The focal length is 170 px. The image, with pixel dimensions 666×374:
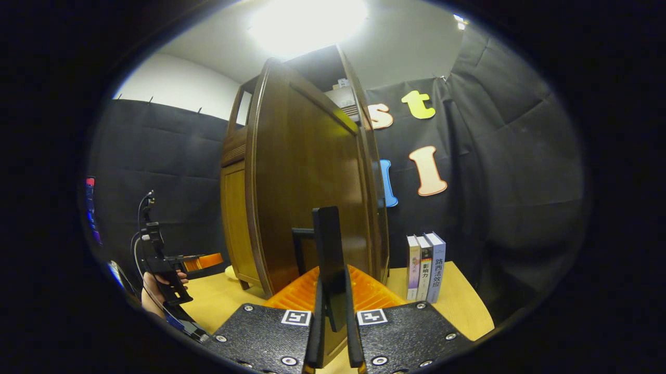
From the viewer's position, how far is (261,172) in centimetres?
14.2

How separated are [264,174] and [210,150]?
1.388m

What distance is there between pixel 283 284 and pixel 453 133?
3.322ft

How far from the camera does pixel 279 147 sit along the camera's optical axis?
16.3 centimetres

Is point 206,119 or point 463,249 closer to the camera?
point 463,249

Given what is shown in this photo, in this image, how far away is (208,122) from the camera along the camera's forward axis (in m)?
1.055

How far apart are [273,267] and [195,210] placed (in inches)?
48.68

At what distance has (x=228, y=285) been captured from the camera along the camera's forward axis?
0.526 metres

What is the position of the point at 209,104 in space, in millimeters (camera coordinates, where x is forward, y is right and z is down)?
(1082, -1234, -982)

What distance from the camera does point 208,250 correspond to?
2.962 feet

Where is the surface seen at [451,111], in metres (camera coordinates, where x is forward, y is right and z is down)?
(0.678, 0.681, -0.520)

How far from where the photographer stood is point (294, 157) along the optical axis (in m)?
0.181

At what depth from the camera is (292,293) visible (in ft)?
0.302

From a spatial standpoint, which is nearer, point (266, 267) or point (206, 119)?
point (266, 267)

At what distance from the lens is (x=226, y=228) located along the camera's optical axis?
496 mm

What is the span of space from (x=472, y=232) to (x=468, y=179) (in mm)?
311

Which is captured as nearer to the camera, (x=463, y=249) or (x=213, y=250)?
(x=463, y=249)
